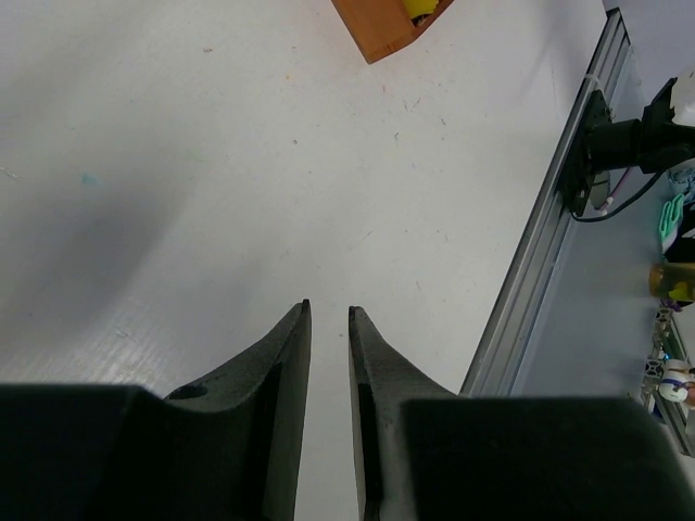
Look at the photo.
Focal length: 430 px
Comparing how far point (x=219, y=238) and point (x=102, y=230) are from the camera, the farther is point (x=219, y=238).
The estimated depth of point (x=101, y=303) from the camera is 215 mm.
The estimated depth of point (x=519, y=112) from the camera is 489 mm.
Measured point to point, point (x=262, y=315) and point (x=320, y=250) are 64 mm apart.
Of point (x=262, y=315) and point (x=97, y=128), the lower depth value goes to point (x=97, y=128).
